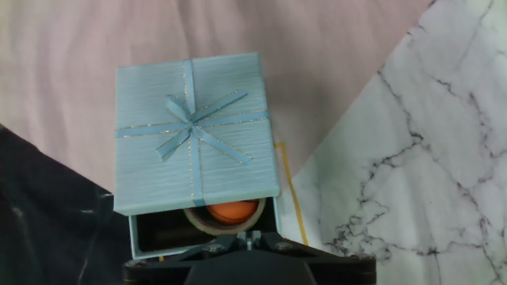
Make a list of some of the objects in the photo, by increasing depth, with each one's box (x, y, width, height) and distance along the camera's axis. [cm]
1. light blue gift box: [114, 53, 166, 173], 35.4 cm
2. beige tape roll: [184, 198, 82, 38], 36.9 cm
3. orange ball: [207, 200, 51, 25], 37.7 cm
4. pink cloth: [0, 0, 430, 192], 43.1 cm

